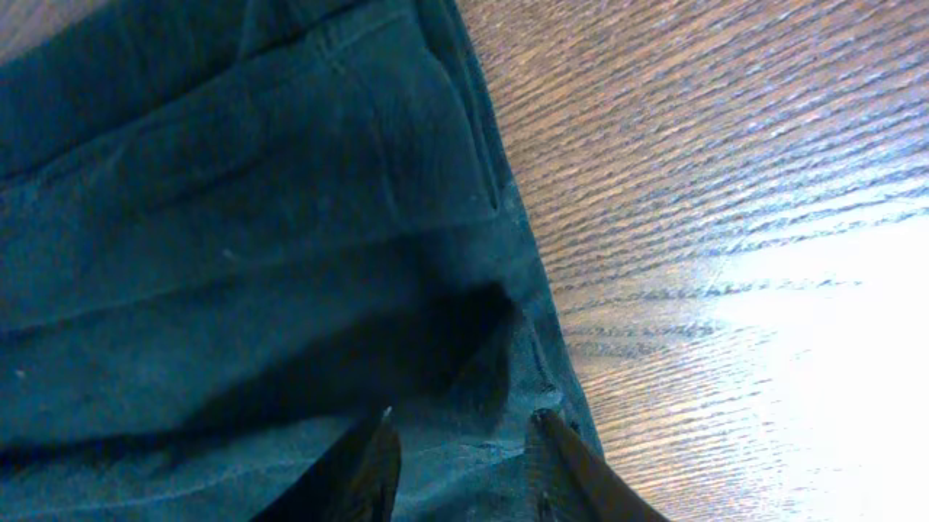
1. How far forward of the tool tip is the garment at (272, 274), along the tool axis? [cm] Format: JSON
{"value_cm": 5.6}
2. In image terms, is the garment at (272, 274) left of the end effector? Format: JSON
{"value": true}
